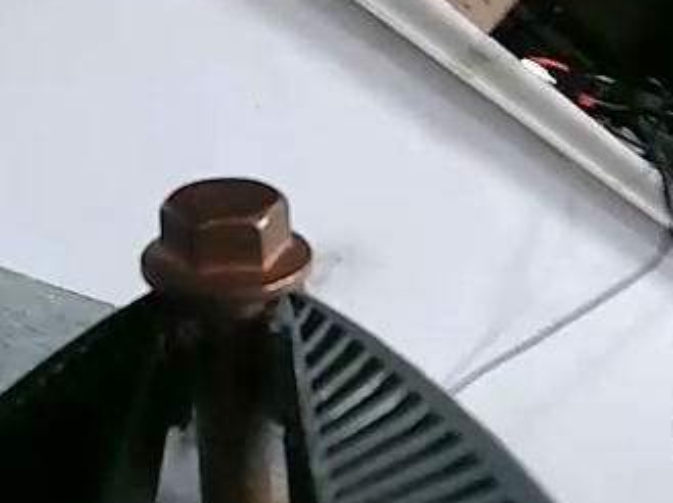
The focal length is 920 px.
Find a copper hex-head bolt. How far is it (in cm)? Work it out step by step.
Pixel: (226, 246)
Endpoints: (156, 241), (303, 241)
Size in pixels = 303 - 156 = 147 px
Real size: about 2.0 cm
Distance from the camera = focal length * real size / size in pixels = 920 * 2.0 / 147 = 12.5 cm
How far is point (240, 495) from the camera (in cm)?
12.6
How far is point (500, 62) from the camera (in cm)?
60.7
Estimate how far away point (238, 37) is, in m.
0.537
